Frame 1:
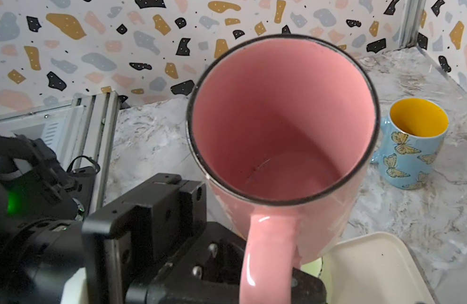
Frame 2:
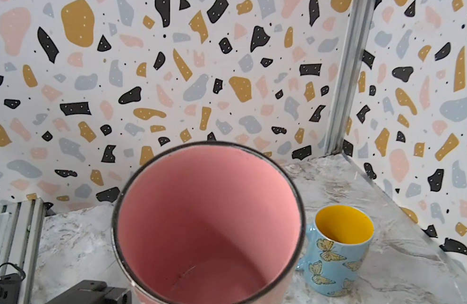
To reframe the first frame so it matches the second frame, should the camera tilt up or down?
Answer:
up
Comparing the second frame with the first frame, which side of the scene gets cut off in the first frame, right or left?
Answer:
right
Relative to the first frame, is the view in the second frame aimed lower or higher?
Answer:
higher
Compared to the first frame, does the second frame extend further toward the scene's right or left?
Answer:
right
